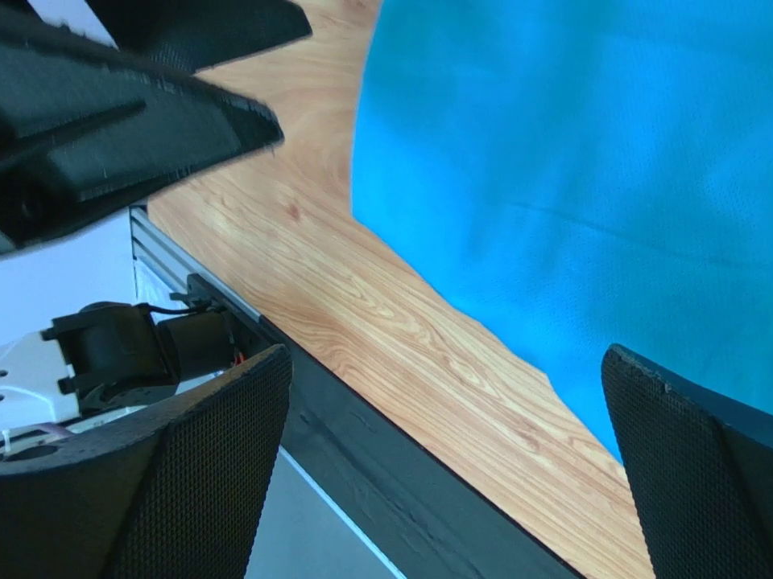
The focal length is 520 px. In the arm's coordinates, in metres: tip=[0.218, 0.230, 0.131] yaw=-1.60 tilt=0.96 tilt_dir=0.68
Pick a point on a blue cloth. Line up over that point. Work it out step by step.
Blue cloth: pixel (664, 175)
Where the gripper would land: (578, 303)
Error right in the picture ~ 0.022 m
Error up in the picture ~ 0.049 m
Picture right, in the arm's axes = (cos(yaw), sin(yaw)) = (cos(-1.60), sin(-1.60)) = (-0.029, -1.000)
Picture up, in the arm's axes = (-sin(yaw), cos(yaw)) = (1.000, -0.029)
Move = error right * picture right + error up * picture up = 0.022 * (-0.029, -1.000) + 0.049 * (1.000, -0.029) = (0.048, -0.023) m
Target = tip + move = (0.218, 0.230) + (0.048, -0.023) = (0.266, 0.207) m
Distance to move = sqrt(0.048**2 + (-0.023)**2) = 0.053 m
Lined up before moving (within 0.02 m)? 0.053 >= 0.02, so no
